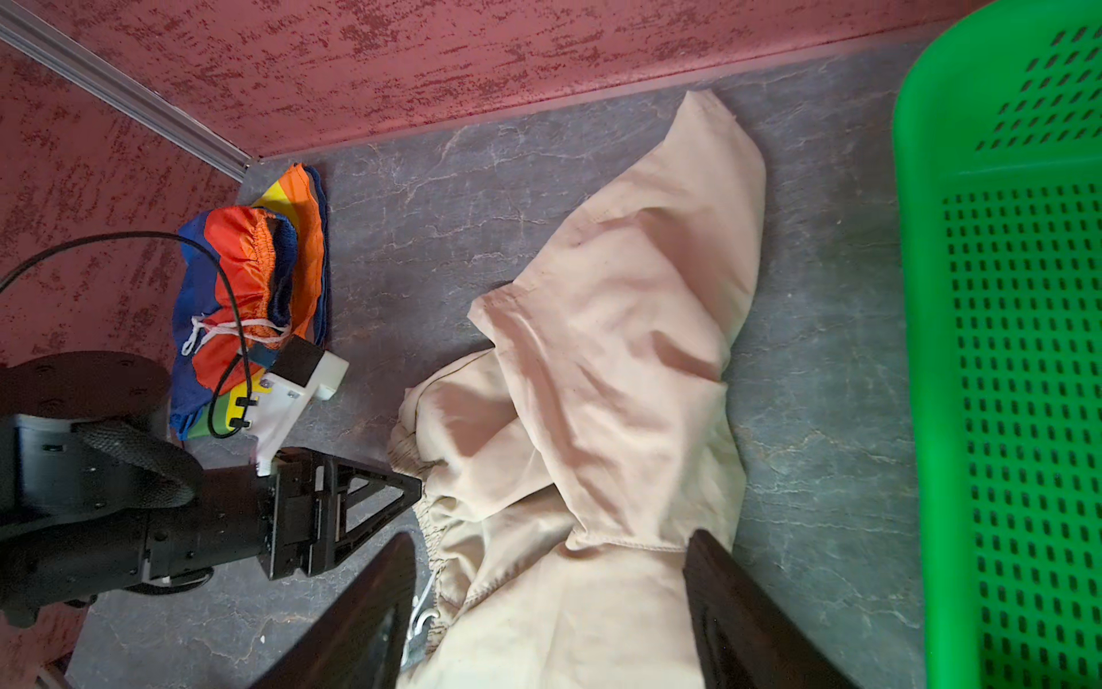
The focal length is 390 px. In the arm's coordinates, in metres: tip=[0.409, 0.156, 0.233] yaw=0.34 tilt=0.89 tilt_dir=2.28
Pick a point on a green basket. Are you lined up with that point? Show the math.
Green basket: pixel (1000, 99)
Where the gripper would land if lowered straight down: (648, 511)
Error right in the image ≈ 0.217 m
Error up in the image ≈ 0.205 m
Image right, in the arm's axes = (cos(yaw), sin(yaw)) = (cos(0.34), sin(0.34)) = (0.943, 0.333)
Image up, in the arm's axes = (-sin(yaw), cos(yaw)) = (-0.333, 0.943)
Move = error right × image right + error up × image up = 0.217 × (0.943, 0.333) + 0.205 × (-0.333, 0.943) = (0.136, 0.266) m
Goal = tip + move = (0.409, 0.156) + (0.136, 0.266) = (0.545, 0.422) m
Length of the move = √(0.136² + 0.266²) = 0.299 m
Lined up (within 0.02 m)? 0.299 ≥ 0.02, so no
